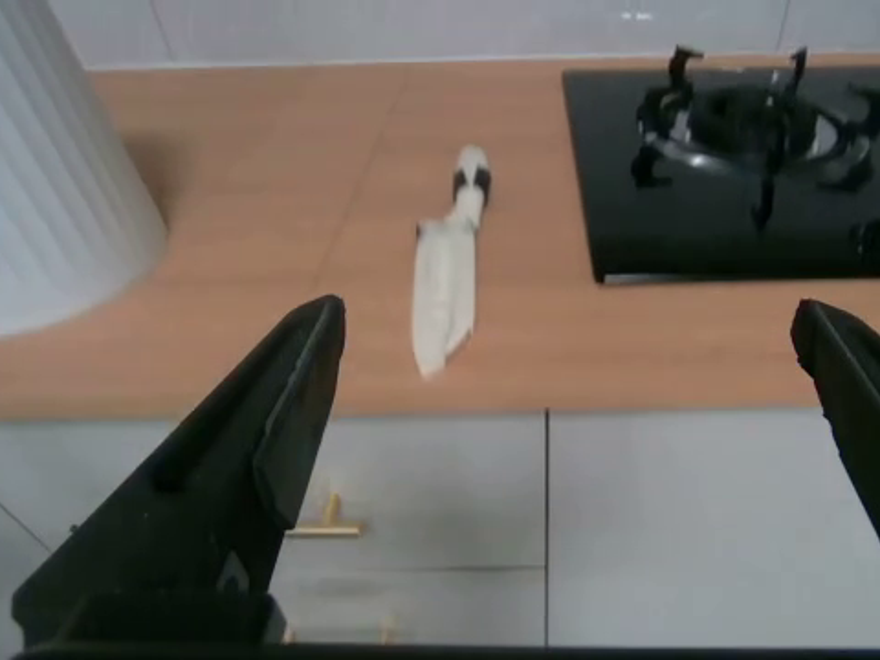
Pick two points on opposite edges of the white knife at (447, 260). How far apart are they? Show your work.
True size ≈ 4.3 cm
Opposite edges: (415, 257), (475, 264)
Apparent size = √((475 - 415)² + (264 - 257)²) = 60 px
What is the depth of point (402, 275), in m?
0.416
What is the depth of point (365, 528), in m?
0.460
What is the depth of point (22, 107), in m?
0.338
